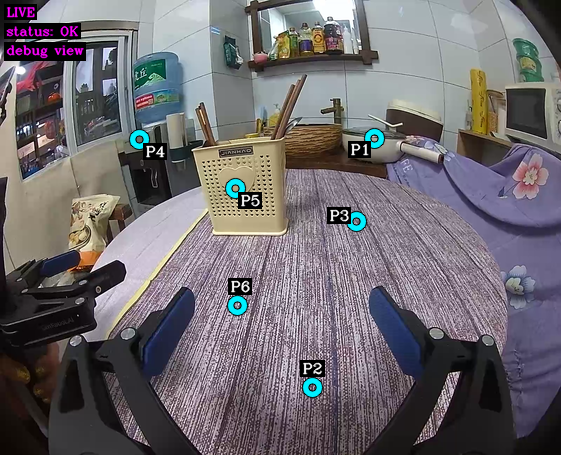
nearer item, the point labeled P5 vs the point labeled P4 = the point labeled P5
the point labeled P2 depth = 13.8 centimetres
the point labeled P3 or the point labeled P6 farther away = the point labeled P3
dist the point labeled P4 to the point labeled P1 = 104.8 centimetres
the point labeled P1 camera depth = 69.9 centimetres
